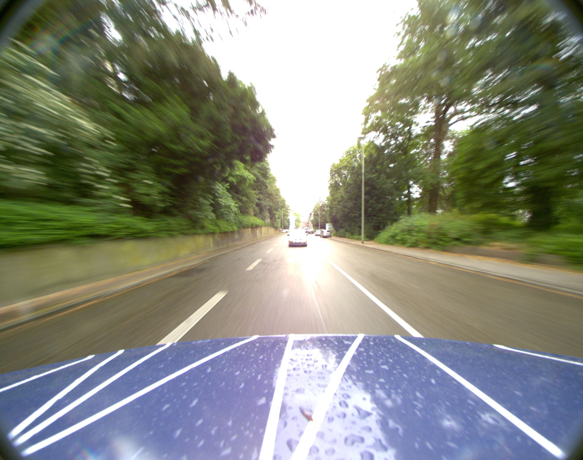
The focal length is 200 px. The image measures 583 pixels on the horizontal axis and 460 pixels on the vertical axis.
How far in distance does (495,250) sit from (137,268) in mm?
14767

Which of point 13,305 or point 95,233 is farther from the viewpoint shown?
point 95,233

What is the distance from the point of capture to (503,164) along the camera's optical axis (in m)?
7.67

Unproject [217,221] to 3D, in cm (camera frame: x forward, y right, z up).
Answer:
(1736, -634, 94)

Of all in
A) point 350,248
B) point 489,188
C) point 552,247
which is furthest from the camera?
point 350,248

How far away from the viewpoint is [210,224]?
14994 millimetres

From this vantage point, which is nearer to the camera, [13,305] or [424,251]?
[13,305]

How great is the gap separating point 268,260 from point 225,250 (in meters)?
6.74

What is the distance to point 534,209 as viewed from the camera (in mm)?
8345

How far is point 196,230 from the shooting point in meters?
12.9

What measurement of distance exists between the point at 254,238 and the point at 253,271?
23.6 metres

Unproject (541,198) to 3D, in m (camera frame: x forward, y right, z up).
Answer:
(8.13, 9.88, 1.36)

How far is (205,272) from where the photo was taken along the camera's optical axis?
869cm

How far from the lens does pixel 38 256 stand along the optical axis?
499cm

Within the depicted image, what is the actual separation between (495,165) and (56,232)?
1423 cm

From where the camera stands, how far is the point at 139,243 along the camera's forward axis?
325 inches

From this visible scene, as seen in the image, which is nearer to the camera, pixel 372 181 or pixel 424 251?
pixel 424 251

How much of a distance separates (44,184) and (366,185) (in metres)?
21.5

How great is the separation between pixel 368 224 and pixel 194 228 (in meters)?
17.6

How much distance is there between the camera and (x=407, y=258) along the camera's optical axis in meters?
10.9

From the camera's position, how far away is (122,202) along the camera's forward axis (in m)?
7.15

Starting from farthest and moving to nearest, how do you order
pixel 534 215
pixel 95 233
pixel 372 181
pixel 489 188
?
pixel 372 181 > pixel 489 188 > pixel 534 215 > pixel 95 233

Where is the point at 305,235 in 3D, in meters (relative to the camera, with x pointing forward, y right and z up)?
(19.86, 1.25, -0.30)
